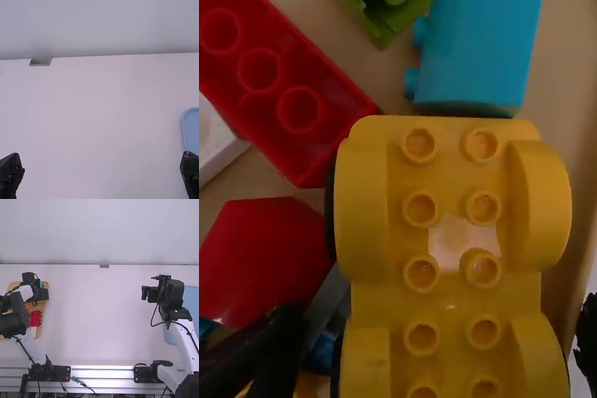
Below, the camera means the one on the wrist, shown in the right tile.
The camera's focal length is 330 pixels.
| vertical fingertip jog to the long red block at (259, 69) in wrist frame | 66 mm up |
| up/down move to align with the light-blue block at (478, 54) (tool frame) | 70 mm up |
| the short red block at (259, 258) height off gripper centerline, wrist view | 20 mm up |
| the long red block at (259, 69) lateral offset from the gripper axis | 50 mm left |
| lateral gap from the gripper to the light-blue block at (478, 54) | 10 mm right |
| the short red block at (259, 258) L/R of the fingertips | left |
